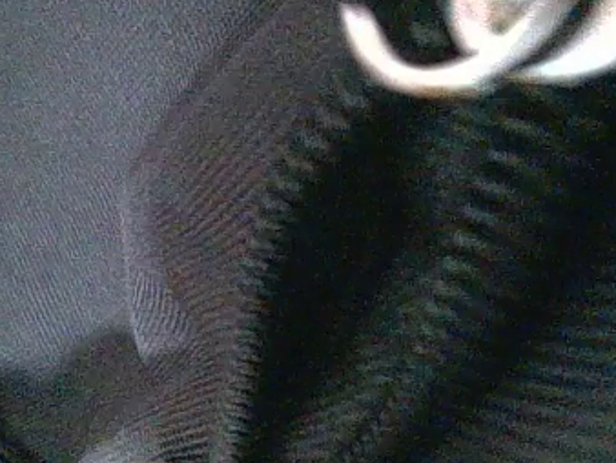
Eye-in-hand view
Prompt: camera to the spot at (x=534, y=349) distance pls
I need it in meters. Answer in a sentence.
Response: The picture puts the spot at (x=534, y=349) at a depth of 0.058 meters.

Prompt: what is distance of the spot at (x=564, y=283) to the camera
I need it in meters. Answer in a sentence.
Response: The range from the camera to the spot at (x=564, y=283) is 0.058 meters.

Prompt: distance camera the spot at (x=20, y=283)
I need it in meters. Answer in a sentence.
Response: Seen from the camera, the spot at (x=20, y=283) lies at a depth of 0.136 meters.

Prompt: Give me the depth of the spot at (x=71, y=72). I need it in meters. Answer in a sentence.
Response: The spot at (x=71, y=72) lies at roughly 0.110 meters from the camera.

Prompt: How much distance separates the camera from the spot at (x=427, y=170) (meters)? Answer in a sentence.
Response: The spot at (x=427, y=170) is at a depth of 0.064 meters.

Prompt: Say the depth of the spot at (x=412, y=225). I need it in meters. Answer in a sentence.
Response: The spot at (x=412, y=225) appears at a camera distance of 0.067 meters.

